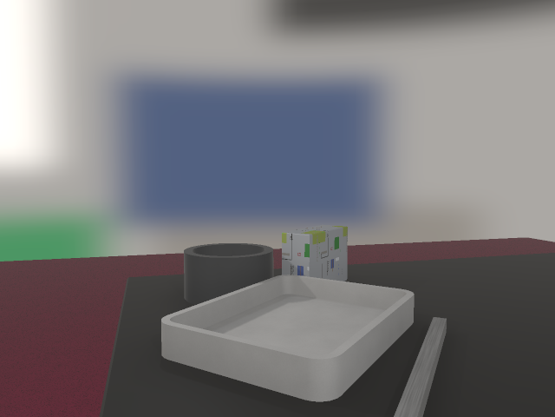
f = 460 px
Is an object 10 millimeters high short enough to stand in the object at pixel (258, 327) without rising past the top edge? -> yes
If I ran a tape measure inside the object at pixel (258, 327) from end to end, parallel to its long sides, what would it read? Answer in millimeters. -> 168 millimeters
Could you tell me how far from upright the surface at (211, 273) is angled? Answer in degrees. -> 0 deg
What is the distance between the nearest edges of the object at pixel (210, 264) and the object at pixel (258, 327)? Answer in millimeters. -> 6 millimeters
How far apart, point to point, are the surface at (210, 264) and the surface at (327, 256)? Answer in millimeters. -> 136 millimeters
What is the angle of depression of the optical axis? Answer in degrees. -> 4 deg
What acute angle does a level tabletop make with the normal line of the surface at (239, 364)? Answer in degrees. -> 0 deg
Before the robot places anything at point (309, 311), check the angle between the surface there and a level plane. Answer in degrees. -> 0 deg
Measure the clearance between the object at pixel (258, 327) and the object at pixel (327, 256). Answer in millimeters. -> 10 millimeters
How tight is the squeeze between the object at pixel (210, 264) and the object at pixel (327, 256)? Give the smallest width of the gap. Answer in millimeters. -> 9 millimeters
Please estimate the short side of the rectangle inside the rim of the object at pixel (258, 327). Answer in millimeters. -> 125 millimeters
